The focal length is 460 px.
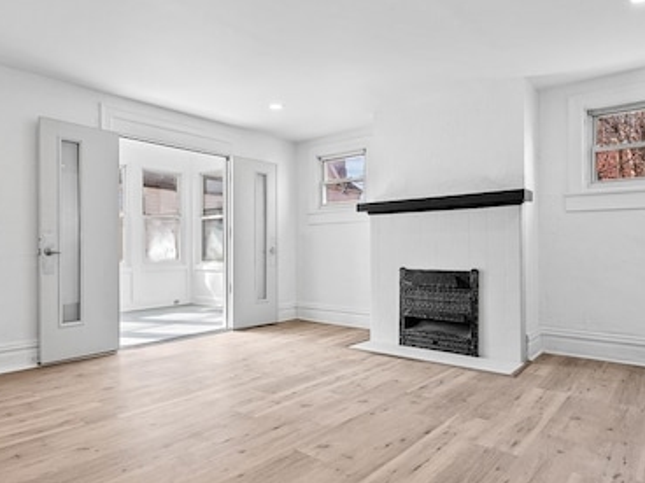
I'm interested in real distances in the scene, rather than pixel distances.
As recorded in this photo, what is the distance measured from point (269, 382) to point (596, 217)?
10.9 ft

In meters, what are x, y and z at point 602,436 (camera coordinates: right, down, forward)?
(1.51, 1.07, 2.61)

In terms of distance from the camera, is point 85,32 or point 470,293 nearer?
point 85,32

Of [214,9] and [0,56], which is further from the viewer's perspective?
[0,56]

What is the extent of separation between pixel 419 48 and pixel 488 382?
264cm

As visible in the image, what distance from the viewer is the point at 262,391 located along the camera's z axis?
3268 millimetres

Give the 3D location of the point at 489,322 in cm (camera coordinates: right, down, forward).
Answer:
(150, 75, 430)

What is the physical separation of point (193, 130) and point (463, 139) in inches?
116

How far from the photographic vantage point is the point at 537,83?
178 inches

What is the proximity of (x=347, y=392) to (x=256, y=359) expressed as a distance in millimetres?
1223

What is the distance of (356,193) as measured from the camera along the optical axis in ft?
20.8

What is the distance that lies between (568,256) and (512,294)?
828mm

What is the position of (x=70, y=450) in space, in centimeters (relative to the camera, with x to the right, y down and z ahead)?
(-129, 107, 221)

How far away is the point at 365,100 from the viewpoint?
4974 mm

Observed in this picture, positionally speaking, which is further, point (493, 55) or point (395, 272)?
point (395, 272)

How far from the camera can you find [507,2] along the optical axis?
3062mm

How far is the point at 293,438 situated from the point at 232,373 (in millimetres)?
1396

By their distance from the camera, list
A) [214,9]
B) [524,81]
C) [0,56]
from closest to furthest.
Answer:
[214,9], [0,56], [524,81]

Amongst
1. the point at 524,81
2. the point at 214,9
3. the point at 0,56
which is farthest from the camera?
the point at 524,81

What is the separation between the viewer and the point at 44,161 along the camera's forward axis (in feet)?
12.8

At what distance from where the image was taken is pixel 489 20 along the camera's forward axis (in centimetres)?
329

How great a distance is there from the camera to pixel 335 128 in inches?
241

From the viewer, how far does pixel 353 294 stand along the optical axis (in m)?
6.18
